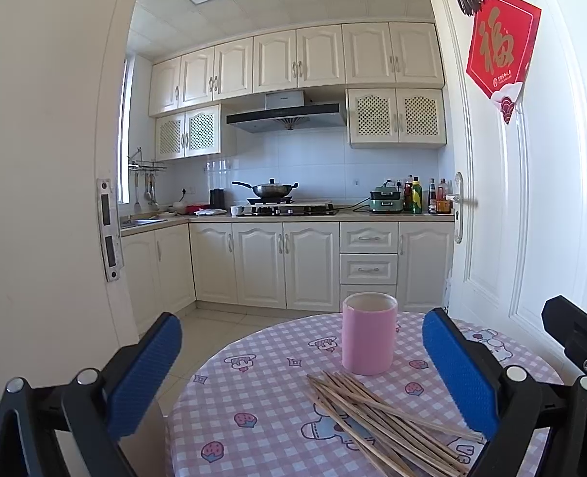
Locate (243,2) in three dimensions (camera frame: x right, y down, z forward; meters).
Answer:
(-0.370, -1.642, 1.590)

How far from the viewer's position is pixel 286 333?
0.56m

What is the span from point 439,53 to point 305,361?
2302 millimetres

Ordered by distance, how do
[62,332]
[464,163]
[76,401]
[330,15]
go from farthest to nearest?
[330,15]
[464,163]
[62,332]
[76,401]

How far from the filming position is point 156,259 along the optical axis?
192.5 cm

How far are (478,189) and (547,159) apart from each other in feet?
1.19

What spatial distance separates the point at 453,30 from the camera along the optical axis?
2.457 ft

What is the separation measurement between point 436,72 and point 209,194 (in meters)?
2.27

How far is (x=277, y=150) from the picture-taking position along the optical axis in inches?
101.38

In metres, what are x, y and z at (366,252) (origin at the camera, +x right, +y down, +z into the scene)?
(0.496, 0.095, 1.990)

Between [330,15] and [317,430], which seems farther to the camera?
[330,15]

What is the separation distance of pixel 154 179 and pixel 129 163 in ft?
1.21

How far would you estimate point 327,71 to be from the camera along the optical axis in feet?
6.50

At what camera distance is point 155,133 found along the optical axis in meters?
2.58

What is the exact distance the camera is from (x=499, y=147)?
2.071 feet

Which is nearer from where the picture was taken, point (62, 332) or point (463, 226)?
point (62, 332)

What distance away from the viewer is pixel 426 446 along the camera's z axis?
0.792 feet

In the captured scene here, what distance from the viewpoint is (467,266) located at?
88.4 cm

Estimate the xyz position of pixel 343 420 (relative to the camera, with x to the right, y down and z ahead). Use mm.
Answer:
(59, 221, 310)

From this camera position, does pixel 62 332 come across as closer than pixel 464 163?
Yes

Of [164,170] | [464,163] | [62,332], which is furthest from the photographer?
[164,170]

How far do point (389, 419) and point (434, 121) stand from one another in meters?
2.20

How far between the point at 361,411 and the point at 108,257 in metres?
0.39
